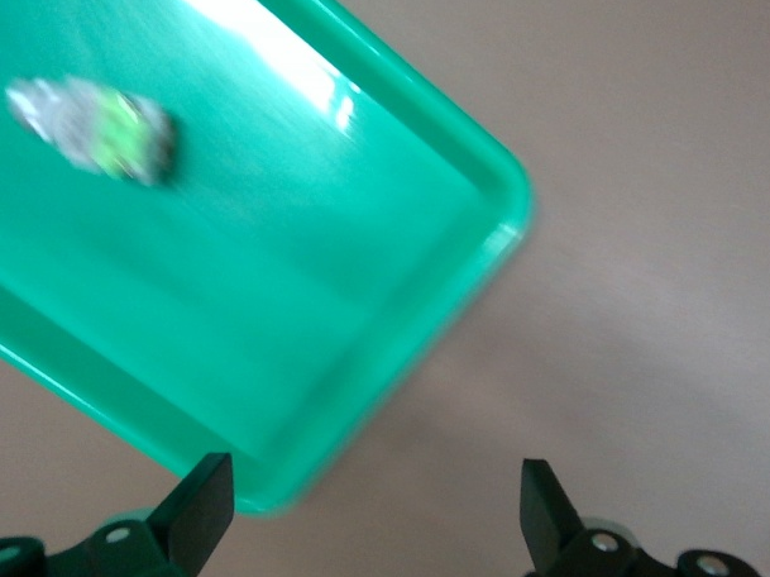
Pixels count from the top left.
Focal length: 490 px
gripper has to go right for the white-bodied green button at (95, 125)? Return a boolean.
false
